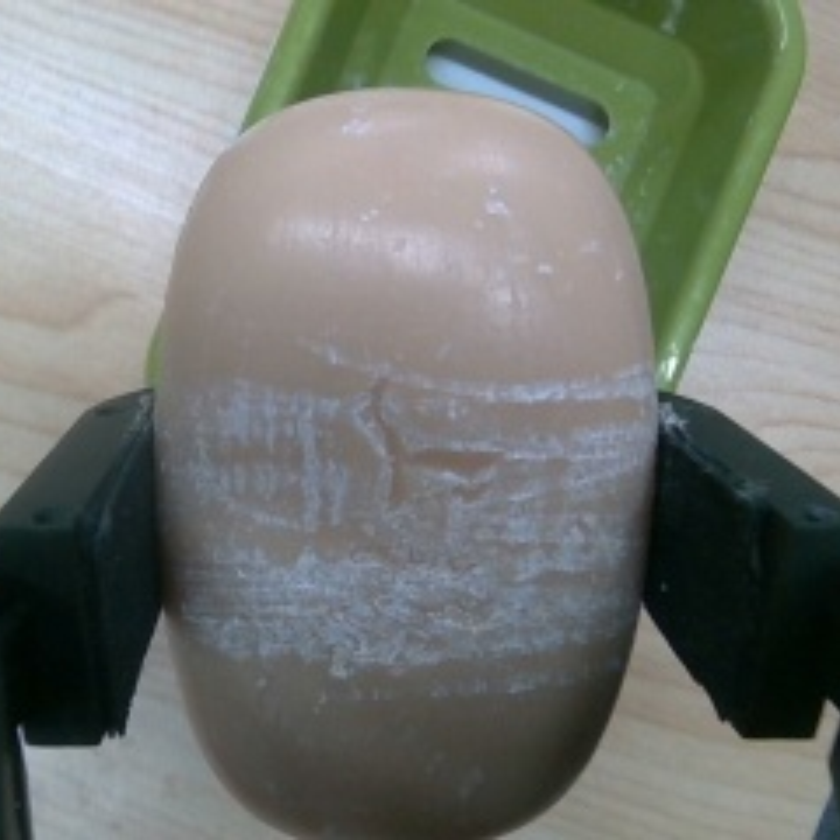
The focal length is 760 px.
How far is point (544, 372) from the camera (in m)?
0.064
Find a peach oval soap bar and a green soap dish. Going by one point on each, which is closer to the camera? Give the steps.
Peach oval soap bar: at (407, 421), depth ≈ 6.4 cm
Green soap dish: at (666, 78), depth ≈ 15.8 cm
Comparison: 6.4 < 15.8
Closer: peach oval soap bar
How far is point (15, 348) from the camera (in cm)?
16.9
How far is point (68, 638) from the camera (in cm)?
6.4
